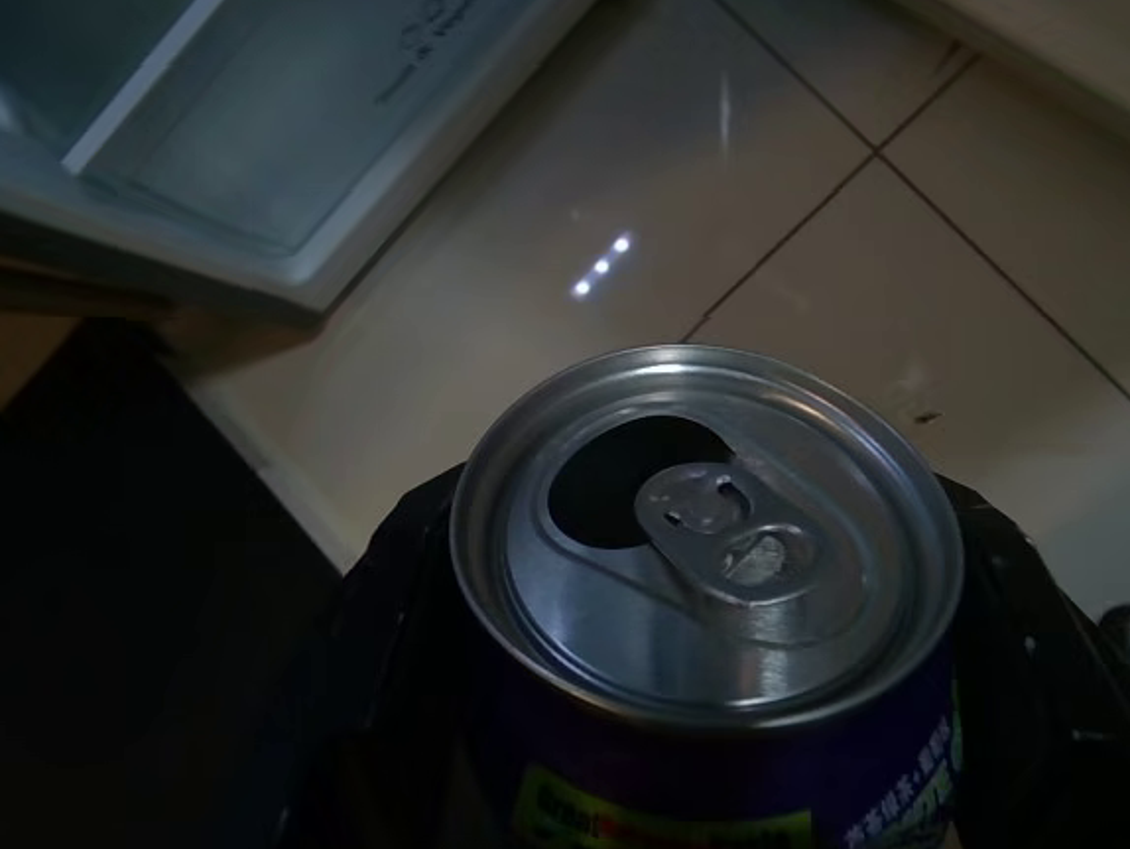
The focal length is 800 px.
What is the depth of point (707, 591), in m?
0.071
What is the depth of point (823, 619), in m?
0.070
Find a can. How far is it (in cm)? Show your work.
Pixel: (705, 558)
Edges: (473, 614), (953, 614)
Size in the image = 953 - 473 = 480 px
Real size ≈ 4.2 cm
Depth = focal length × real size / size in the image = 800 × 4.2 / 480 = 7.0 cm
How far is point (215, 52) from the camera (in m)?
0.435
